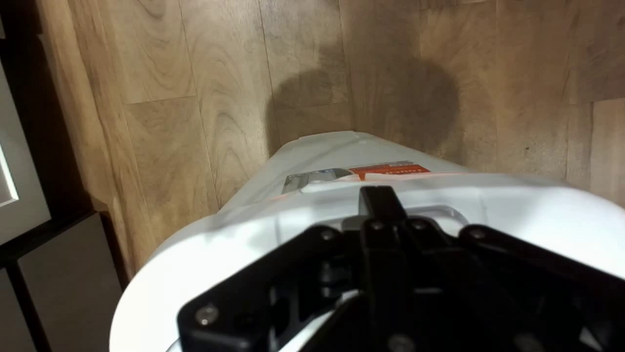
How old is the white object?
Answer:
Can't tell from the photo.
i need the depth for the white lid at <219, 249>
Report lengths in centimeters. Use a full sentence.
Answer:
The camera is separated from the white lid at <219, 249> by 17.6cm.
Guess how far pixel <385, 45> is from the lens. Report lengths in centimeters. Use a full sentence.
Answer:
Relative to the camera, pixel <385, 45> sits at a depth of 71.0cm.
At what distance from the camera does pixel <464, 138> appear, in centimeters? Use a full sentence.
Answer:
Pixel <464, 138> is at a depth of 75.3cm.
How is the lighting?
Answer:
The white surface is overexposed, and a dark shadow falls on the floor.
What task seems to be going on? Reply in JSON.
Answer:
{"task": "reaching toward or handling a large white object with a black gripper"}
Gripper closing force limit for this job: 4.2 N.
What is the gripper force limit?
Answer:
4.2 N
